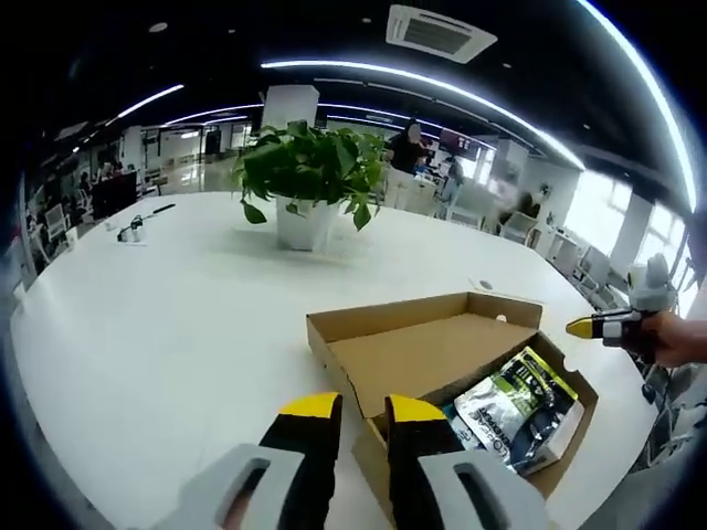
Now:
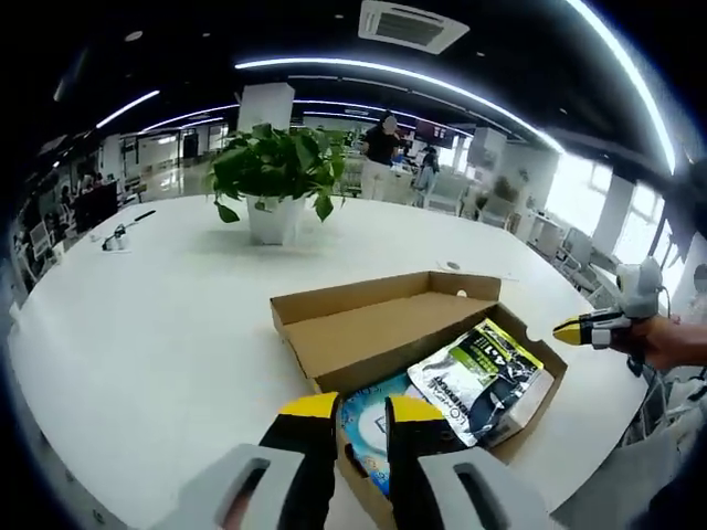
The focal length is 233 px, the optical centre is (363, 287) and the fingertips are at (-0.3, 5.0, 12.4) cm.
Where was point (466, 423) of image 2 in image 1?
[507, 455]
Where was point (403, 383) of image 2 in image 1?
[449, 414]
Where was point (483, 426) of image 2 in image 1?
[522, 458]
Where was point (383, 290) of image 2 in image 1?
[426, 311]
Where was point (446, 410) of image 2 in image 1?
[489, 442]
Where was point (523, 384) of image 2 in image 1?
[559, 415]
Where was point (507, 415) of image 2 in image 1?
[545, 446]
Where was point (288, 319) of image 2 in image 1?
[328, 338]
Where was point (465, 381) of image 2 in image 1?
[508, 412]
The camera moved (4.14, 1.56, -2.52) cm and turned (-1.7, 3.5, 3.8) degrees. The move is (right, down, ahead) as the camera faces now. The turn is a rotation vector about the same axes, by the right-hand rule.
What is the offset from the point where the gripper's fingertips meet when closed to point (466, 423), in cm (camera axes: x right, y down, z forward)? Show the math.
Match in image 1: (507, 455)
Lens distortion: too large to triangulate
Depth by eye ~ 19.7 cm
Right of the camera ~ 10.7 cm
Down from the camera ~ 14.3 cm
Offset = (right, down, depth) - fingertips = (10.7, 14.3, 19.7) - (-0.3, 5.0, 12.4) = (11.0, 9.3, 7.3) cm
Between the fingers? no
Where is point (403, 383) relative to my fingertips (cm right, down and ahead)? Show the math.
Match in image 1: (449, 414)
Lens distortion: too large to triangulate
Depth by eye ~ 24.0 cm
Right of the camera ~ 4.4 cm
Down from the camera ~ 10.7 cm
Offset = (right, down, depth) - fingertips = (4.4, 10.7, 24.0) - (-0.3, 5.0, 12.4) = (4.7, 5.7, 11.6) cm
Between the fingers? no
